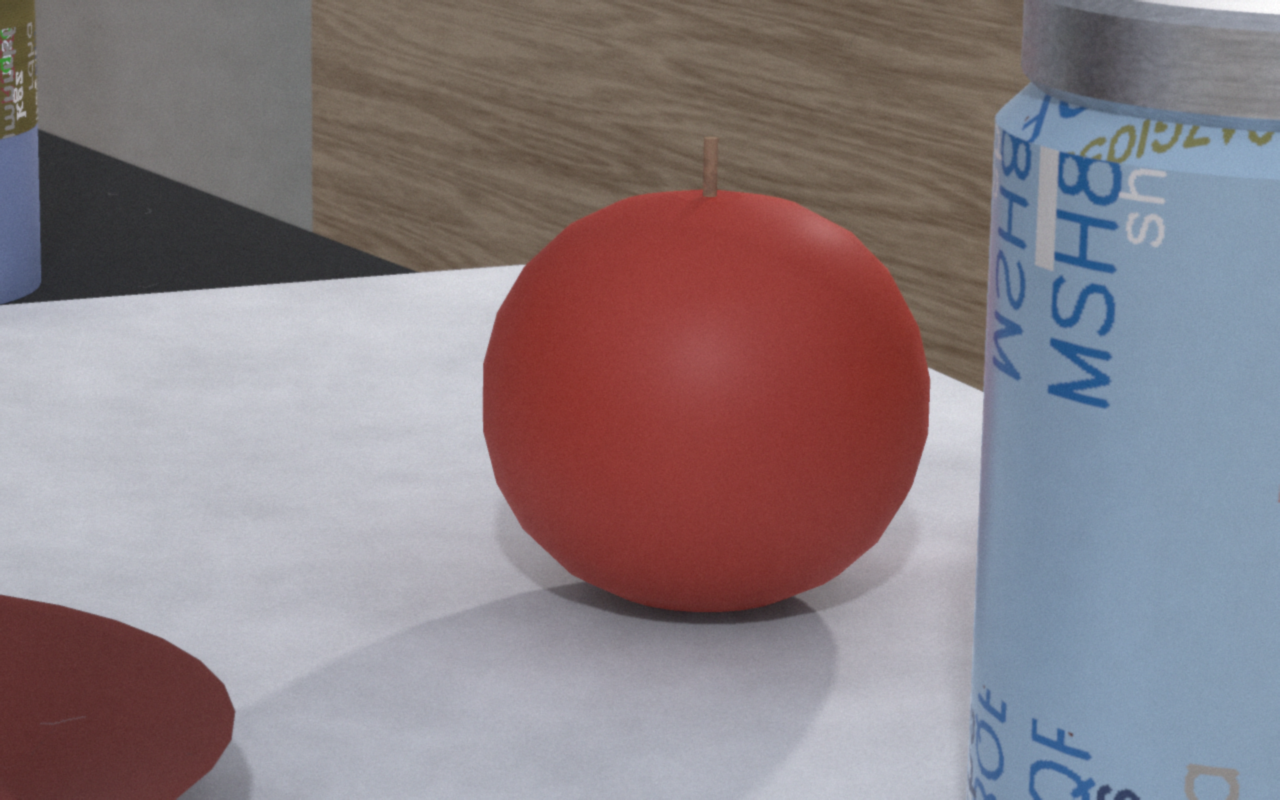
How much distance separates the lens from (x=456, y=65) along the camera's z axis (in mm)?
1568

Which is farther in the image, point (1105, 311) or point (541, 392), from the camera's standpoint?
point (541, 392)

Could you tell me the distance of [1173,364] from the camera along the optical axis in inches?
17.89

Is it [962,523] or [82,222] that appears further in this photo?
[82,222]

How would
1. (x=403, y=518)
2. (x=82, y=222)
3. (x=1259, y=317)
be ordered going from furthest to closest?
(x=82, y=222), (x=403, y=518), (x=1259, y=317)

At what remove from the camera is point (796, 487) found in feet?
1.96

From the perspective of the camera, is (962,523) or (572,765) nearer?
(572,765)

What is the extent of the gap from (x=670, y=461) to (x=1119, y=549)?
0.14m

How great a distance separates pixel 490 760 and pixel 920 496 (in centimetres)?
17.6

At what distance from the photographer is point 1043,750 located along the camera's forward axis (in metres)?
0.48

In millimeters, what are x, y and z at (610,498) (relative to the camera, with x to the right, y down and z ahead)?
(-5, 17, 600)

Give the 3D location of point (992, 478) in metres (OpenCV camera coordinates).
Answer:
(0.048, 0.011, 0.486)

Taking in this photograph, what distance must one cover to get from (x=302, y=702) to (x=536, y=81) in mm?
950

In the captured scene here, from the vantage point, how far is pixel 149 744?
51.9cm

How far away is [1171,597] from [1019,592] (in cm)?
2.6

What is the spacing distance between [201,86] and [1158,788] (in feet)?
10.25

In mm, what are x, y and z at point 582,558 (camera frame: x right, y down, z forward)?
(-10, 27, 613)

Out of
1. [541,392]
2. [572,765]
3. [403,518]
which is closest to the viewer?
[572,765]

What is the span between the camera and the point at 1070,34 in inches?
18.20

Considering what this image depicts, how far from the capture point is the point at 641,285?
600 mm

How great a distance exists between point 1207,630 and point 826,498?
149 millimetres

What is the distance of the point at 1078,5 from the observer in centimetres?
46.1

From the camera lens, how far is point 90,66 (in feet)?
11.37
